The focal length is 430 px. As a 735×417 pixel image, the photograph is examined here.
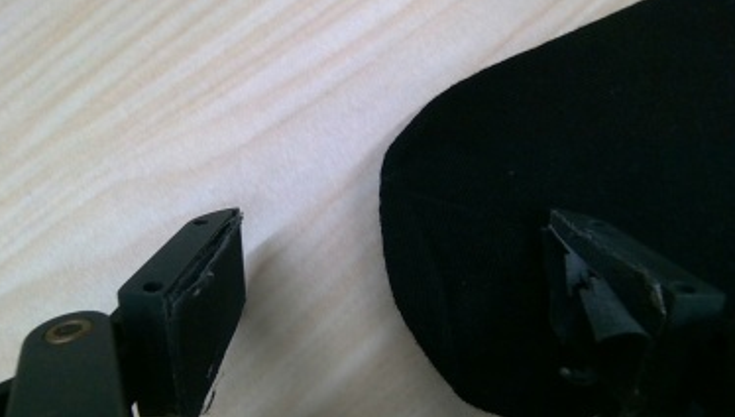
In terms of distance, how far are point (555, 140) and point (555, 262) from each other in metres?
0.030

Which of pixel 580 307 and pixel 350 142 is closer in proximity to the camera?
pixel 580 307

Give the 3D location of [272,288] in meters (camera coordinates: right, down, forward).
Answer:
(-0.024, 0.020, 0.108)

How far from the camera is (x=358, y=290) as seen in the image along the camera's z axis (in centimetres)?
10.8

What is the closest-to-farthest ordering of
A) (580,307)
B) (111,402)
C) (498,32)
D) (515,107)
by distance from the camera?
(111,402) < (580,307) < (515,107) < (498,32)

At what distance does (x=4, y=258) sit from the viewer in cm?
11.0

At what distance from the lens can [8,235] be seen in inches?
4.41

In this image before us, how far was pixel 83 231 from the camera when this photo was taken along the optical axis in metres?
0.112

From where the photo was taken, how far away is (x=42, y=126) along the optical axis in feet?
0.395

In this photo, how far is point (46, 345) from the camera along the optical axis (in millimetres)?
58

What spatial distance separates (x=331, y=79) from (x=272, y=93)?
1.7 centimetres

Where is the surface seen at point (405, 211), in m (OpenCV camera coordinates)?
(0.009, 0.001, 0.097)

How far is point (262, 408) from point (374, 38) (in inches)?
4.15

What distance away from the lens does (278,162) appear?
0.384ft

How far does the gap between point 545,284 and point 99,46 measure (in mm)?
141

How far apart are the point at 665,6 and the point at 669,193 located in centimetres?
5.1

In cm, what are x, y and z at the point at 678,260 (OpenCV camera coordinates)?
(6.8, 1.1, 9.5)

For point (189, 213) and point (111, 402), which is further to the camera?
point (189, 213)

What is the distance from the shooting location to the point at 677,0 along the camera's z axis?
0.113 meters

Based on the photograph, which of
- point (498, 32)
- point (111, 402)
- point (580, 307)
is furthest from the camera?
point (498, 32)

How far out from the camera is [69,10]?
0.429 feet

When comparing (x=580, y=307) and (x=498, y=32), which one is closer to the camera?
(x=580, y=307)
